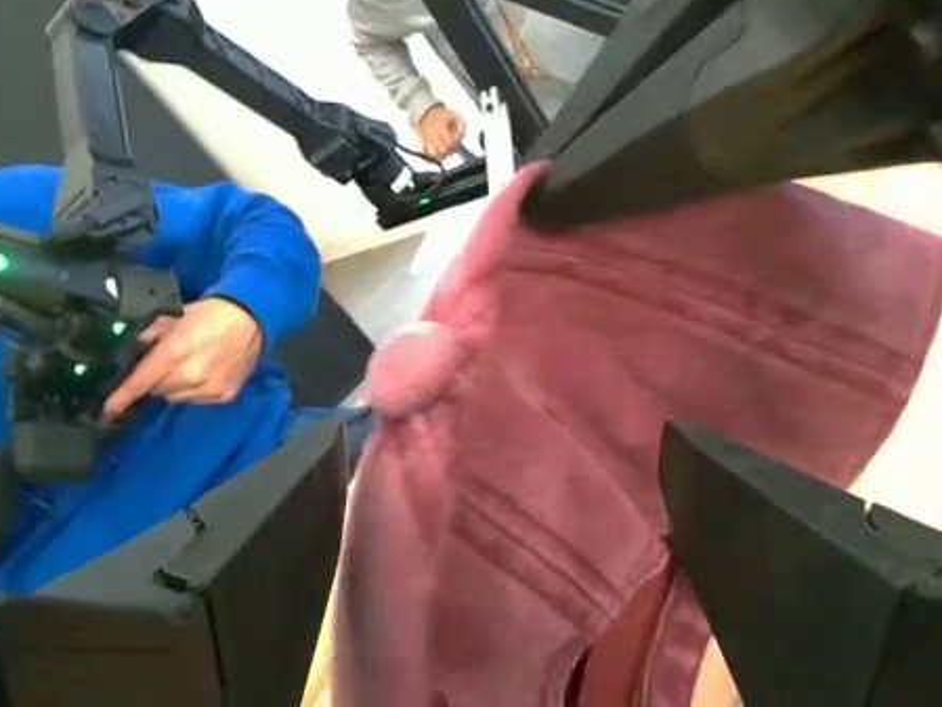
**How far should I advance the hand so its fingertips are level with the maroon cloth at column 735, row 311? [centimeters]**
~3.6 centimeters

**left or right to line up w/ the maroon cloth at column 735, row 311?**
Right

